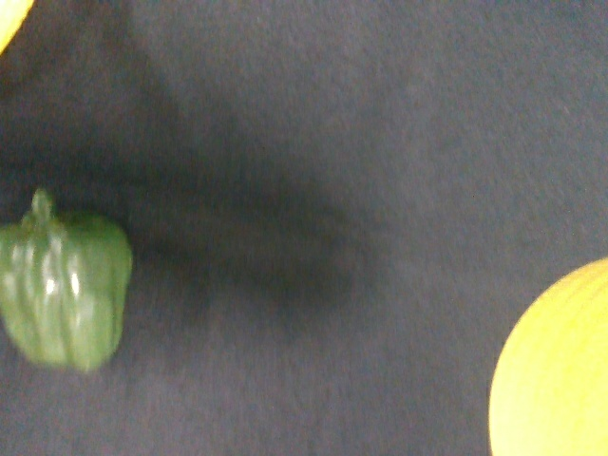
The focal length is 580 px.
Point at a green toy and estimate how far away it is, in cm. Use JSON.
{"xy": [66, 263], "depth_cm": 19.2}
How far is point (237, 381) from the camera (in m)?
0.233
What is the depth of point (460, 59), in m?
0.228
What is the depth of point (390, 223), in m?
0.230
